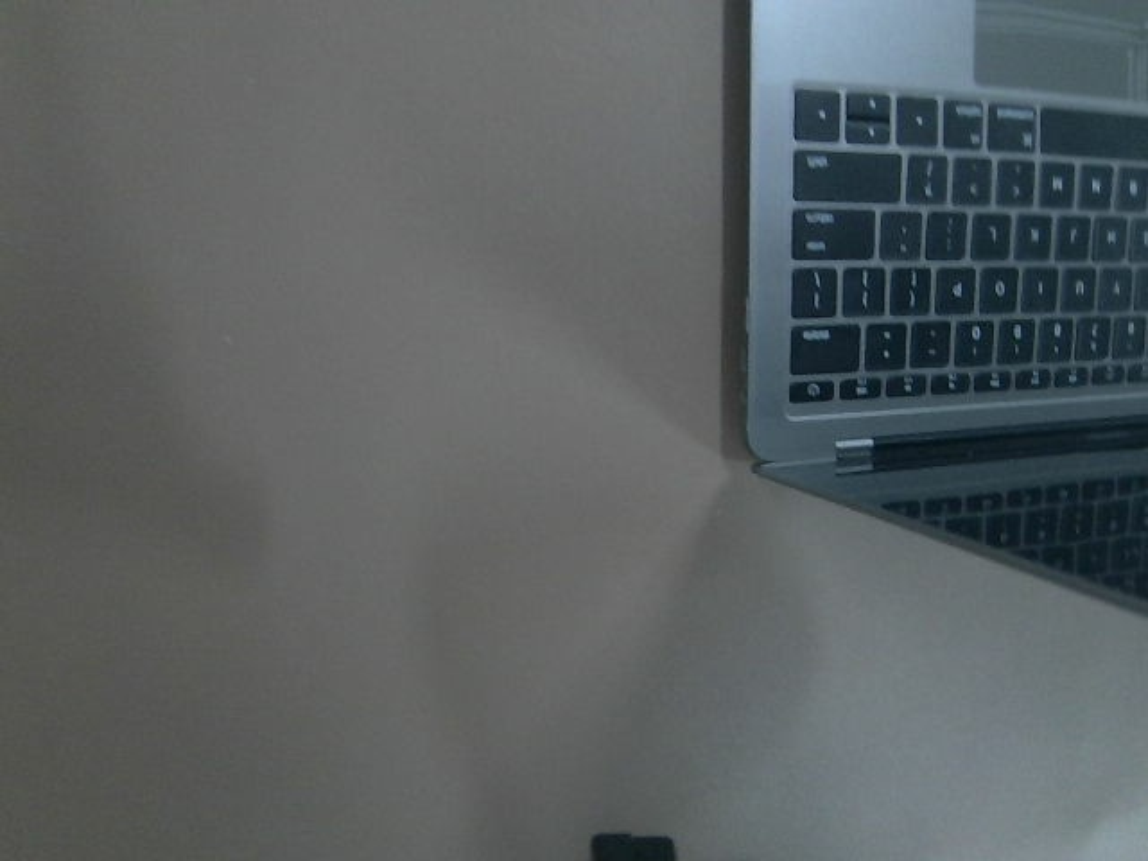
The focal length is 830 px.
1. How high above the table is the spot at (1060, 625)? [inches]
approximately 0.0 inches
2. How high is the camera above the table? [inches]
approximately 9.5 inches
